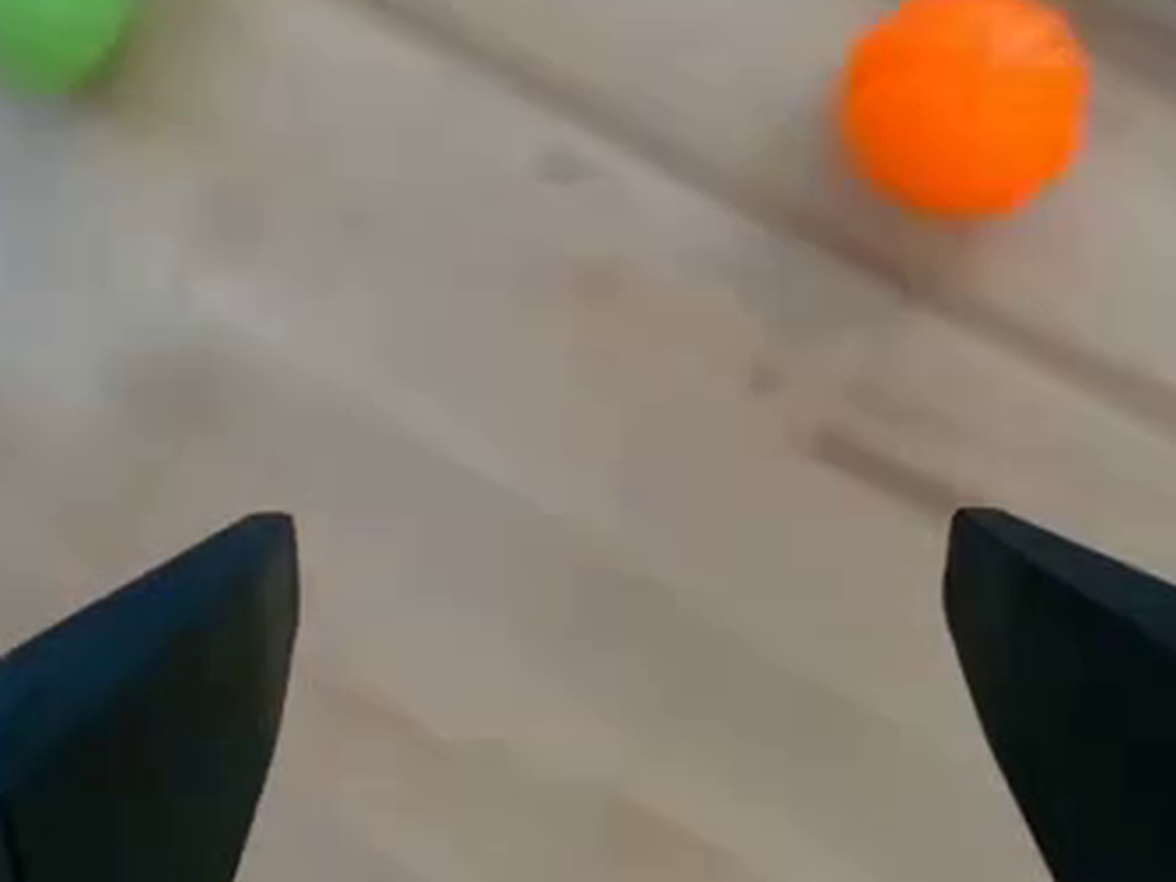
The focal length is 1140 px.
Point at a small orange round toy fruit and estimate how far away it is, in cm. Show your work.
Position in the image: (971, 68)
Edge pixels: (841, 101), (1083, 101)
Size in the image = 1083 - 841 = 242 px
Physical size ≈ 5.0 cm
Distance = focal length × physical size / size in the image = 1140 × 5.0 / 242 = 23.6 cm
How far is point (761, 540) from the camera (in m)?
0.272
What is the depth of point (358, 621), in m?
0.284
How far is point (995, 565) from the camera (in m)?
0.095
